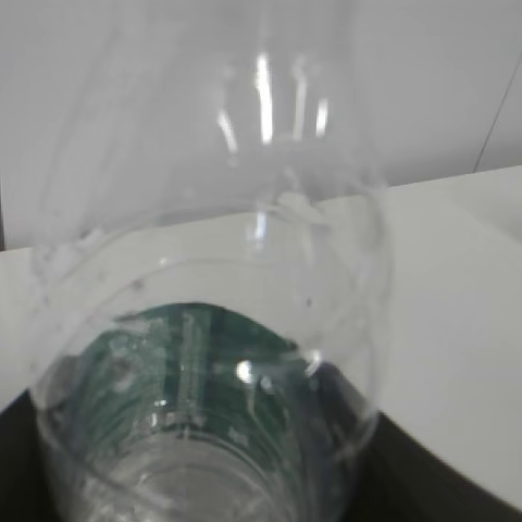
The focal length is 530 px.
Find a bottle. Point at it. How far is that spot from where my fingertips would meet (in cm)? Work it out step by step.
Where the fingertips would meet: pixel (197, 384), depth: about 12.0 cm
Bottle: pixel (210, 266), depth: about 29.4 cm
Forward = object depth - fingertip depth = 29.4 - 12.0 = 17.4 cm
Right of the fingertips: about 1.1 cm
Down from the fingertips: about -1.9 cm
Distance = sqrt(forward^2 + right^2 + down^2) = sqrt(17.4^2 + 1.1^2 + (-1.9)^2) = 17.5 cm
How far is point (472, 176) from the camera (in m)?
0.443
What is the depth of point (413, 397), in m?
0.224
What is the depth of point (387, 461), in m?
0.080
